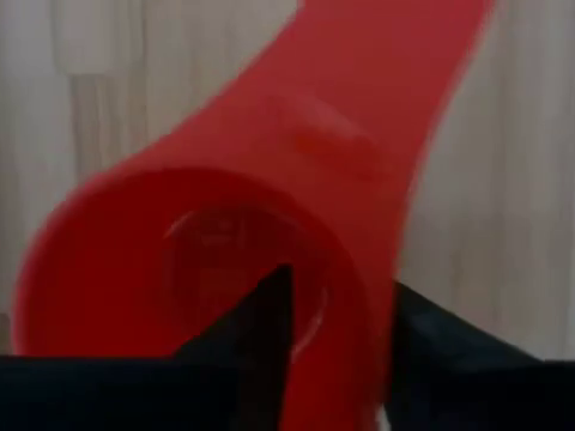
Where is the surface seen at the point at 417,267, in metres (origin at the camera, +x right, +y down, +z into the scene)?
(0.037, 0.015, 0.110)

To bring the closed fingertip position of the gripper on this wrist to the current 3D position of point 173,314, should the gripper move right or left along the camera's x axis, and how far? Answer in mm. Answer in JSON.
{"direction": "left", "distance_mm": 46}

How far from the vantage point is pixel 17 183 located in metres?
0.119

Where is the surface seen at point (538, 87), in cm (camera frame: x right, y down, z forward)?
(6.7, -3.4, 10.1)

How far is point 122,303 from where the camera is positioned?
10.6cm

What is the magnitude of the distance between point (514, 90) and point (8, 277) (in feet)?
0.522

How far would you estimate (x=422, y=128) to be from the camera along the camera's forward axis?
0.337 feet

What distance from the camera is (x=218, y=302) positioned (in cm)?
11.2

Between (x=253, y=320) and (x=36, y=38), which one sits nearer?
(x=253, y=320)

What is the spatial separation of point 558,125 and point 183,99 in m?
0.103

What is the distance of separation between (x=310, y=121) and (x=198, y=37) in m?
0.041

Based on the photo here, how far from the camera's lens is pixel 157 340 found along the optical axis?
0.363 ft

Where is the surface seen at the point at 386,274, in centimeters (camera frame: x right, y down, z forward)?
(2.7, 1.7, 10.7)

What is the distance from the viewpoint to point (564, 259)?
106 millimetres

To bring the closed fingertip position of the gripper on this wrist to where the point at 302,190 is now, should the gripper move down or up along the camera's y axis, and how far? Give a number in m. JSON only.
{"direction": "up", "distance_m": 0.026}

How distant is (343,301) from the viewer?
0.106m

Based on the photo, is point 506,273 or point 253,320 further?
point 506,273

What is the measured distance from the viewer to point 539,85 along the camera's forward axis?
101 millimetres

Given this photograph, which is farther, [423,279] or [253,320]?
[423,279]

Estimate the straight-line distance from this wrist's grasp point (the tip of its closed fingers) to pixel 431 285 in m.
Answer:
0.028

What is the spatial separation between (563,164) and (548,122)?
0.012m

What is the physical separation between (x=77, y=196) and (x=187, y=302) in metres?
0.044

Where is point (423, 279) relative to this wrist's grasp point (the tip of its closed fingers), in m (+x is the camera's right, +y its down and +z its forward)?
(0.026, -0.002, 0.001)

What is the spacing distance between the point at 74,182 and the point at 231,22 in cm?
6.6

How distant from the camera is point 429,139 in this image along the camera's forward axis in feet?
0.342
